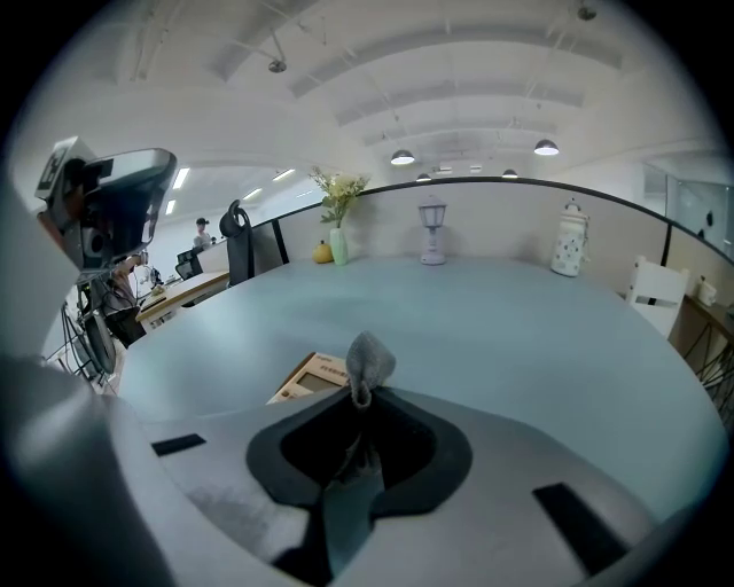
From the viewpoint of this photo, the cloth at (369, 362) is 0.10 m away.
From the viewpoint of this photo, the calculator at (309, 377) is 0.15 m away.
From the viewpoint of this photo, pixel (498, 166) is 3.71 m away.
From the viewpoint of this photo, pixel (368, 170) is 4.31 m away.
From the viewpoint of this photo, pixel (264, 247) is 0.93 m away.
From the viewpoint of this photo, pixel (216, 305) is 0.45 m away.
